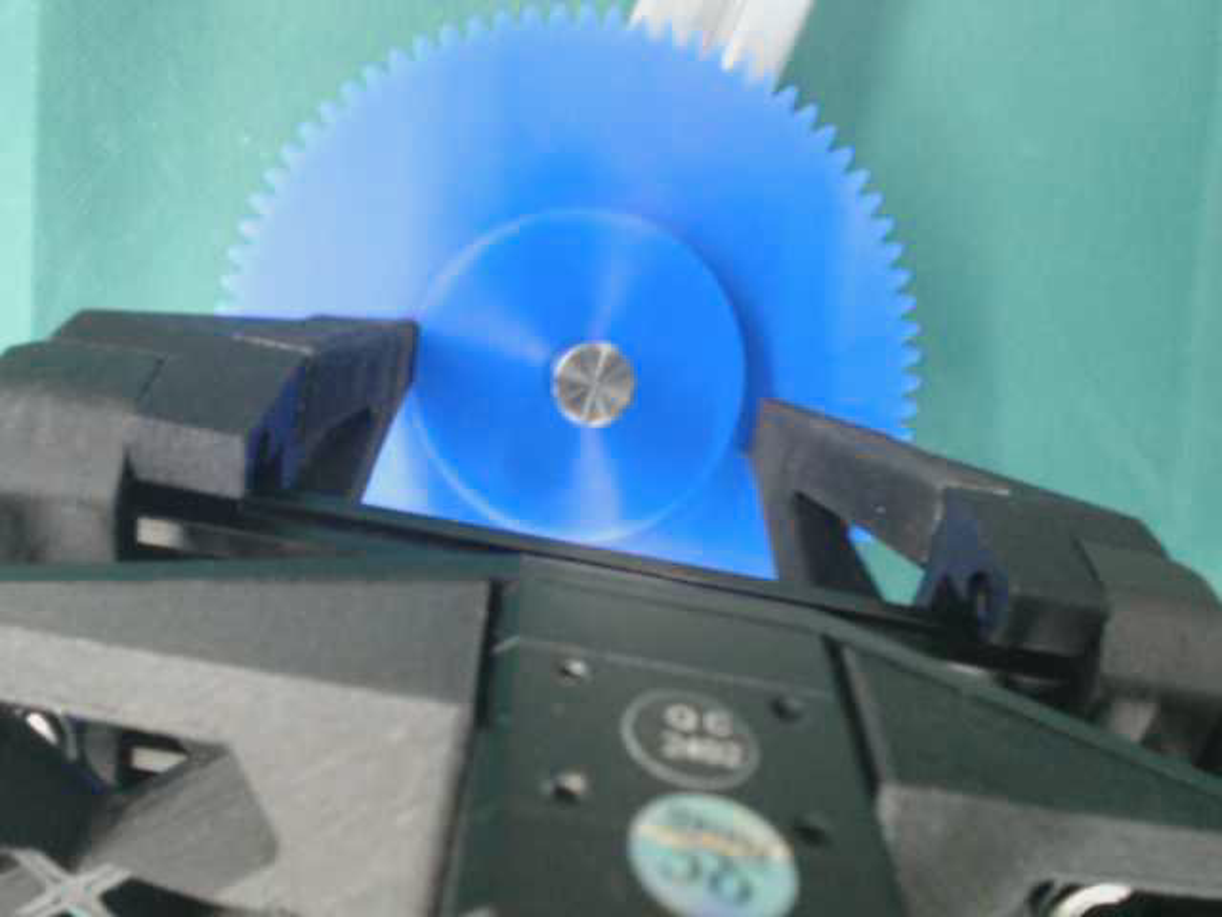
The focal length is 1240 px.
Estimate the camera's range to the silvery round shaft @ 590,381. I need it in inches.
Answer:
About 7 inches.
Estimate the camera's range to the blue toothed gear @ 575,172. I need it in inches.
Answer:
About 7 inches.
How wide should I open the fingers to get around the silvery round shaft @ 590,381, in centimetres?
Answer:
About 1 centimetre.
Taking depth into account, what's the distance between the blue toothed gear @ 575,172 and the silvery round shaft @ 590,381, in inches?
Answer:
About 1 inch.
